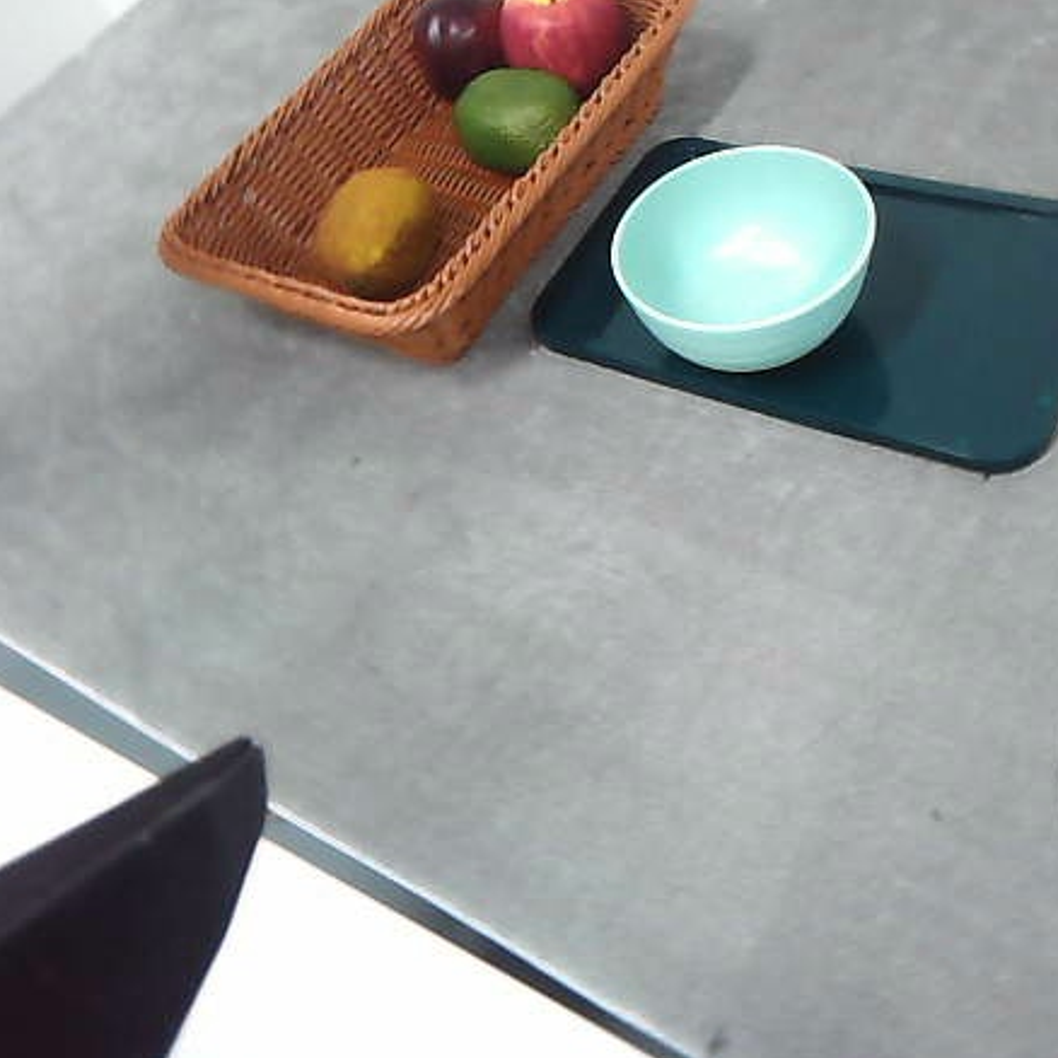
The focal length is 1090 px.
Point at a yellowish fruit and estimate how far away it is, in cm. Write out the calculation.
Position in the image: (380, 225)
Edges: (315, 233), (438, 233)
Span in the image = 438 - 315 = 123 px
Physical span: about 6.3 cm
Depth = focal length * physical span / span in the image = 1090 * 6.3 / 123 = 55.8 cm
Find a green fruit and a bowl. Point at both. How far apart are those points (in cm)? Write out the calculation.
Green fruit: at (513, 119), depth: about 58.3 cm
Bowl: at (747, 257), depth: about 54.1 cm
Offset in the image plane: about 14.8 cm
Depth offset = 58.3 - 54.1 = 4.2 cm
Total distance = sqrt(offset in the image plane^2 + depth offset^2) = sqrt(14.8^2 + 4.2^2) = 15.4 cm
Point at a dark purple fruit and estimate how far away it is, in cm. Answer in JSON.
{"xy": [455, 37], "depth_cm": 62.5}
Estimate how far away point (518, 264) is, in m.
0.57
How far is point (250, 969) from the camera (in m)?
0.41
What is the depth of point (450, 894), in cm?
40.5
